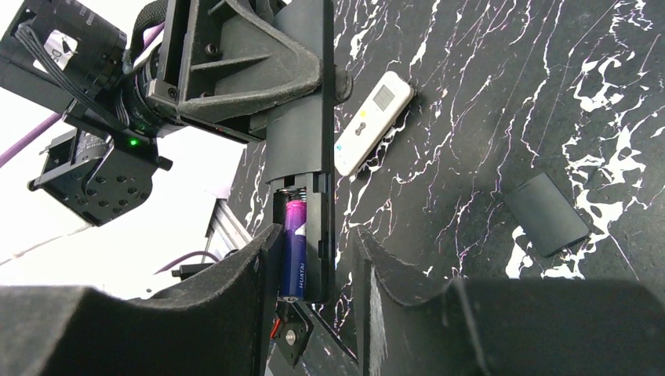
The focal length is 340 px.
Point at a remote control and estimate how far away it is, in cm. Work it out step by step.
Position in the image: (389, 98)
Edges: (338, 169), (401, 80)
Size in the image = √((401 − 338)² + (169 − 80)²) = 109 px
Actual size ≈ 12.9 cm
Distance from the camera = focal length × actual size / size in the image = 340 × 12.9 / 109 = 40.2 cm
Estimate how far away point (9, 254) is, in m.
0.27
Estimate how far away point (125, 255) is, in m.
0.69
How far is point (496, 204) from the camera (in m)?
0.29
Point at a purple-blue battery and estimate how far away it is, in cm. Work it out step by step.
Position in the image: (292, 291)
Edges: (291, 302), (298, 200)
Size in the image = √((298 − 291)² + (302 − 200)²) = 102 px
Actual size ≈ 4.3 cm
Distance from the camera = focal length × actual size / size in the image = 340 × 4.3 / 102 = 14.3 cm
